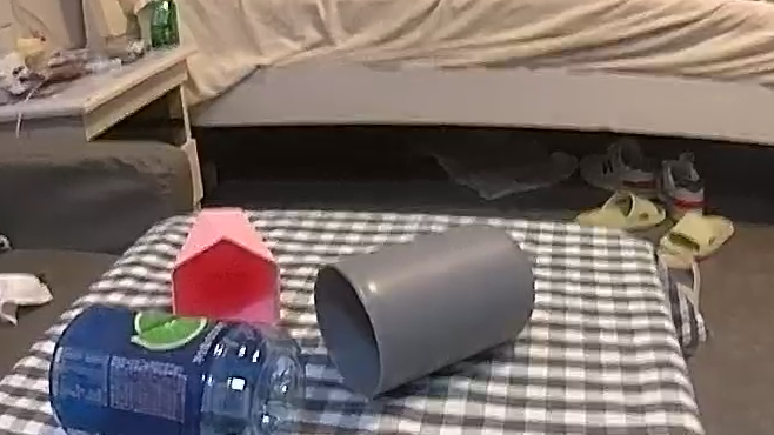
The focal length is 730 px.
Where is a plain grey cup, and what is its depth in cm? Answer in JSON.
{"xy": [398, 312], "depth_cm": 34.4}
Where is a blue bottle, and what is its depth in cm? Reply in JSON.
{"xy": [195, 392], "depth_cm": 28.3}
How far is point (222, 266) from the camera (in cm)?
39.0
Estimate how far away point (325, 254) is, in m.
0.513
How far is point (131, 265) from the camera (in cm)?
49.3
